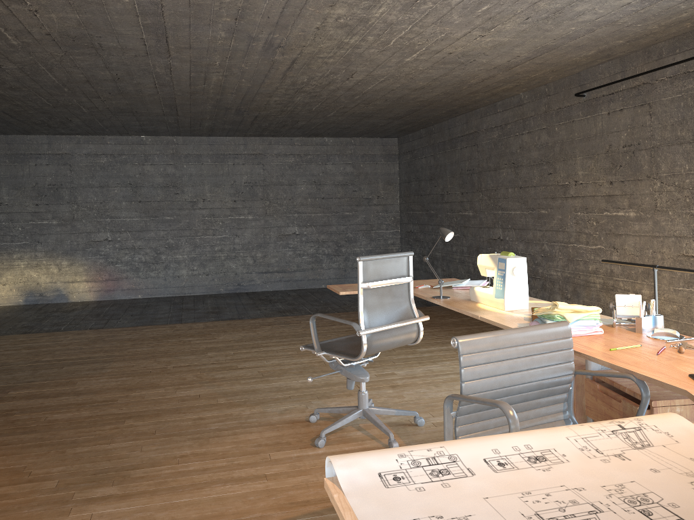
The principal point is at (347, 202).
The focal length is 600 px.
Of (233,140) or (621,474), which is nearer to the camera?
(621,474)

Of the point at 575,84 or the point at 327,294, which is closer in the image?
the point at 575,84

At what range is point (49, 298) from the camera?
9.22 meters

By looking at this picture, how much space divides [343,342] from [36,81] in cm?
402

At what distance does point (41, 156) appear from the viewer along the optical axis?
9227mm

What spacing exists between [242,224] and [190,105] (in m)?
3.34

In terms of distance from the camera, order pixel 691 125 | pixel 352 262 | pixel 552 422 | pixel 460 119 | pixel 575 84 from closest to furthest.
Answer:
pixel 552 422 < pixel 691 125 < pixel 575 84 < pixel 460 119 < pixel 352 262

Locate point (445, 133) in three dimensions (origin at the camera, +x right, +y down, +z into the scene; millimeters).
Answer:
(1432, -1001, 8685)

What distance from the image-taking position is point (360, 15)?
388cm

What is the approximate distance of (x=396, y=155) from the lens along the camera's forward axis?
1068cm

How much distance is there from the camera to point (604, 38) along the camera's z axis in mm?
4555

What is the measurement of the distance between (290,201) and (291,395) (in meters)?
6.27

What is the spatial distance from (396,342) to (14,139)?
8.12m

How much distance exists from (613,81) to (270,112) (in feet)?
13.3

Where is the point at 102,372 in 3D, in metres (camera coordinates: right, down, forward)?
(-1.95, 1.37, 4.78)

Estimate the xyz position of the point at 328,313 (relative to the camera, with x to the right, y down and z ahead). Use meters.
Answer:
(-0.23, 1.36, 7.25)

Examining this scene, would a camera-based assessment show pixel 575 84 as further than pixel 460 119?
No

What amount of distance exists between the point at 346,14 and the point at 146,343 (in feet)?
12.4

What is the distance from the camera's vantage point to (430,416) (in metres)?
3.60

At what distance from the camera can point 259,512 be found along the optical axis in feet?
8.21

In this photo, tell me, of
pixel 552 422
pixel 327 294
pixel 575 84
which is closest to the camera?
pixel 552 422

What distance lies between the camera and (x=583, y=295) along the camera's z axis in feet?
18.7

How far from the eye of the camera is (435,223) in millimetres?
9106
